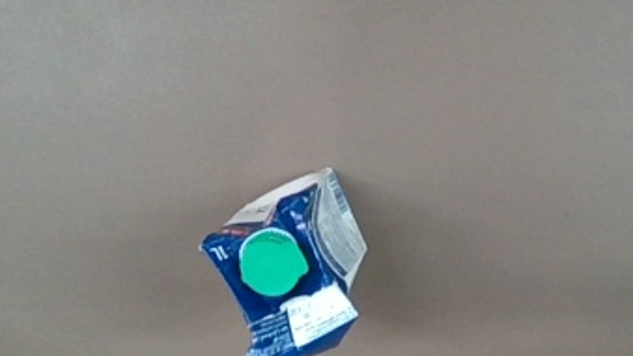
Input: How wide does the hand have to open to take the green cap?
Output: 1.4 inches
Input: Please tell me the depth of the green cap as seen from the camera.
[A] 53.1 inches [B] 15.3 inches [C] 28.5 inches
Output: [B]
